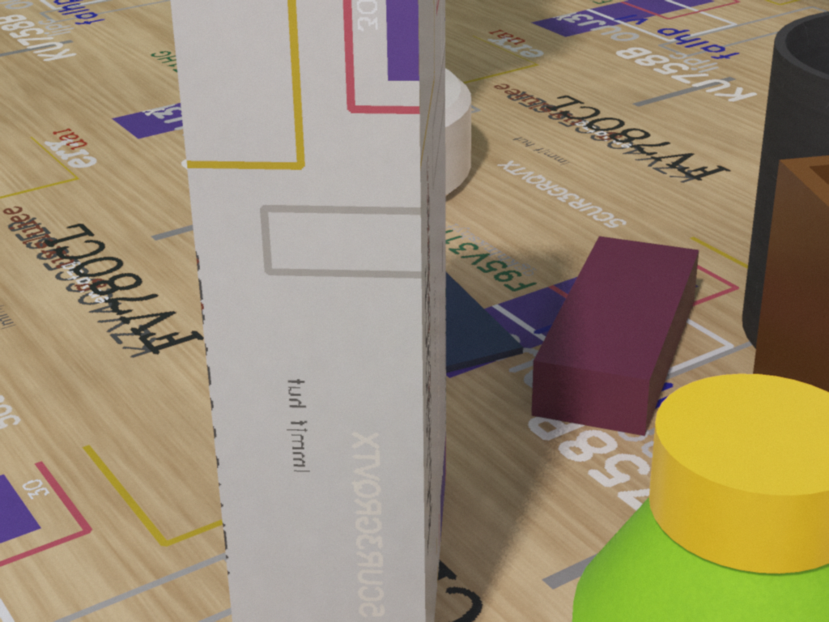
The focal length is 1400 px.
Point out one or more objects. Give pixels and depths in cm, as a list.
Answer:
- block (615, 336): 40.3 cm

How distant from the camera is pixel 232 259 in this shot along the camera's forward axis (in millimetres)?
248

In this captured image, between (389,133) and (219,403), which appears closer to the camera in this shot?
(389,133)

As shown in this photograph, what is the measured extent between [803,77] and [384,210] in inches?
7.31

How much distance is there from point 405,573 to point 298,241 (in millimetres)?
75

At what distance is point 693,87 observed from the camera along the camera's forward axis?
63.1 cm

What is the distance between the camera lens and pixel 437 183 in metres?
0.296

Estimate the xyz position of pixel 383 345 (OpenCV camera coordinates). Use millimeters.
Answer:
(-6, 6, 254)

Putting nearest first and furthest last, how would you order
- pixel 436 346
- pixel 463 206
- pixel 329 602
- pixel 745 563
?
pixel 745 563
pixel 329 602
pixel 436 346
pixel 463 206

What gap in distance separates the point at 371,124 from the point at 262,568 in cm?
9.9

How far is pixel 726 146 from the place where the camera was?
1.874 feet

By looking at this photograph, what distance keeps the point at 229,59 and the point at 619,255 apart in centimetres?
23.9

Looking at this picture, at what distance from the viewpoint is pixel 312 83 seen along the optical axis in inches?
9.08

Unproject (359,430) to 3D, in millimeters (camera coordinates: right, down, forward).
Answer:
(-10, 22, 264)

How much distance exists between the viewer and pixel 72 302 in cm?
46.3

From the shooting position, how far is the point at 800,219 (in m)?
0.344

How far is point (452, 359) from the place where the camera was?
424mm

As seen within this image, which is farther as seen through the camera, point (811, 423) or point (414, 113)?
point (414, 113)
